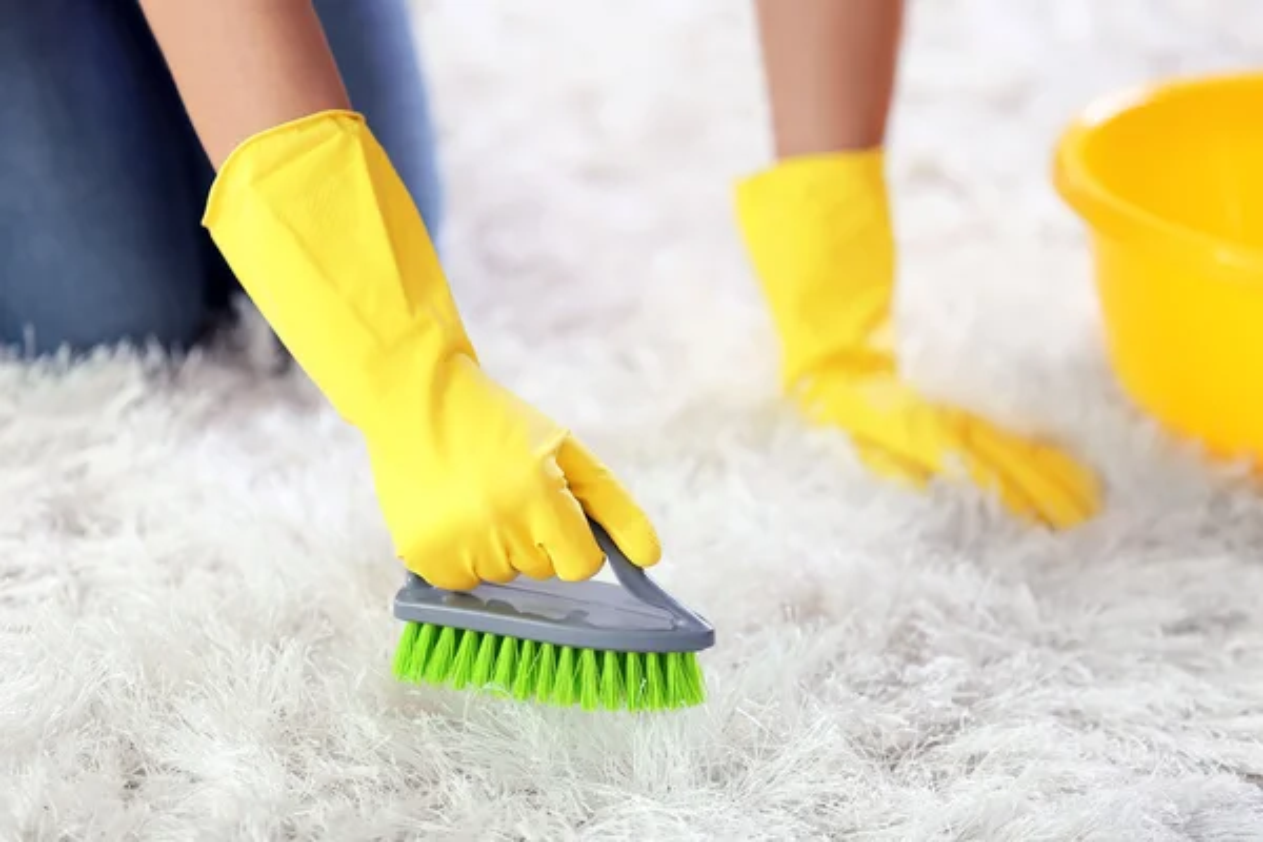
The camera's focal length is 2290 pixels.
The spot at x=634, y=434 sits 1396 mm from the camera.
From where the picture was taken, the scrub brush is about 1070 mm away.
The depth of the yellow rubber glove near x=407, y=365 is 1085 mm.
The gray brush handle near x=622, y=573 sits 1071 mm from the camera.
The depth at the spot at x=356, y=714 is 1122 mm.
The spot at x=836, y=243 sits 1411 mm from the camera.
Seen from the camera, the spot at x=377, y=567 lies at a depth of 1240 mm.
